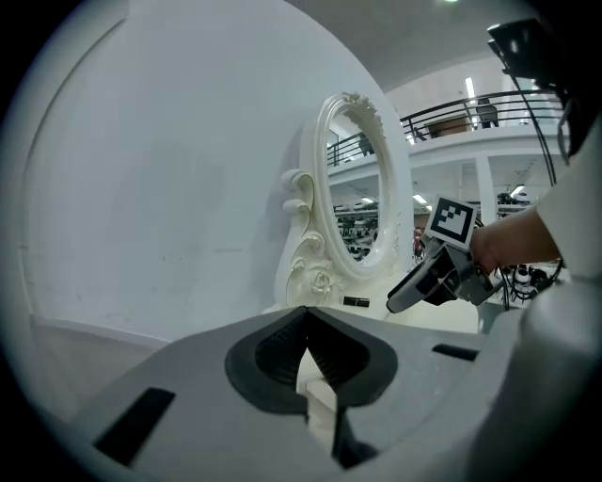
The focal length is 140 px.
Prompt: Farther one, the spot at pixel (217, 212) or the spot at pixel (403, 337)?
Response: The spot at pixel (217, 212)

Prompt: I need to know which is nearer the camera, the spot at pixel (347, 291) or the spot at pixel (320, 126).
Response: The spot at pixel (320, 126)

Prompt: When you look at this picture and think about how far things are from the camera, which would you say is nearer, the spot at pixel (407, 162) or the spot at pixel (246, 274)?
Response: The spot at pixel (246, 274)

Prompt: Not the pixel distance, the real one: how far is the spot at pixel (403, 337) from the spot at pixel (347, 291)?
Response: 0.370 m

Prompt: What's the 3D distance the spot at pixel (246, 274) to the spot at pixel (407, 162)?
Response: 1.386 m

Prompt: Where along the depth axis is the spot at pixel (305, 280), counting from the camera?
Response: 0.300 m

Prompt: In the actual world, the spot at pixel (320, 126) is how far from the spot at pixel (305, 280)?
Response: 0.365 m

